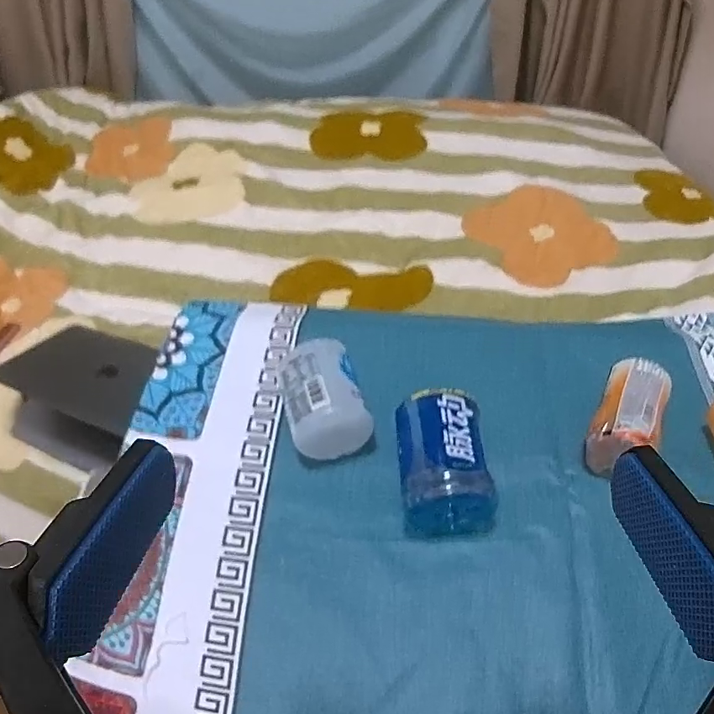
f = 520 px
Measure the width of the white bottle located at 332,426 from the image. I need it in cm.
about 5.5 cm

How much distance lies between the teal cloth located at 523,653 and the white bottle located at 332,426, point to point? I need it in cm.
about 20.6 cm

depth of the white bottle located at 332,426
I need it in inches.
about 13.9 in

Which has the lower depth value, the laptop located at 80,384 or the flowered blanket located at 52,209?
the laptop

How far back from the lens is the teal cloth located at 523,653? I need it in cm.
about 27.4 cm

